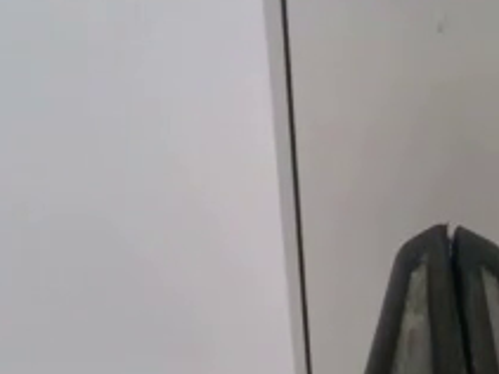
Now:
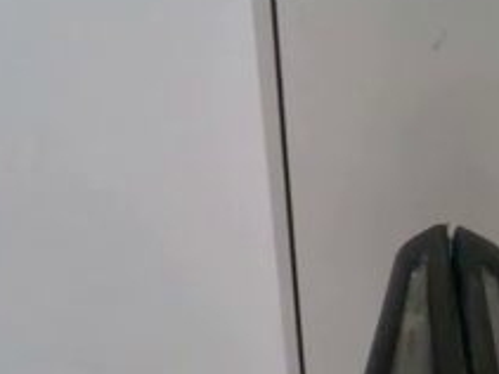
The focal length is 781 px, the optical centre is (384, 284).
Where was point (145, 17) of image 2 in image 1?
[155, 5]
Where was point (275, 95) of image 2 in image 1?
[284, 77]
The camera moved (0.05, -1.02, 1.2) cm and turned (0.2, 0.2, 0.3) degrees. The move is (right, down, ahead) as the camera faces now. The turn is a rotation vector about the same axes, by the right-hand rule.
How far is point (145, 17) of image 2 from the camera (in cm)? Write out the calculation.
Same point in image 1: (155, 5)
Lens distortion: small
Without the rotation = (155, 5) rotated by (-0.2, -0.2, -0.3) degrees = (151, 9)
Shift in y = 9 − 17 = -8 px, too small to triangulate
Depth by eye ≈ 61.7 cm
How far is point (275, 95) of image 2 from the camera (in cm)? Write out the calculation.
Same point in image 1: (284, 77)
Lens distortion: small
Without the rotation = (284, 77) rotated by (-0.2, -0.2, -0.3) degrees = (280, 80)
Shift in y = 80 − 95 = -15 px
Pixels from centre = 80 − 284 = -204 px
Depth = (focal length × move down − pixels from centre × move ahead) ÷ shift = (781 × (-1.02) − (-204) × 1.2) ÷ (-15) = (-796.62 − (-244.8)) ÷ (-15) = -551.82 ÷ (-15) = 36.8 cm
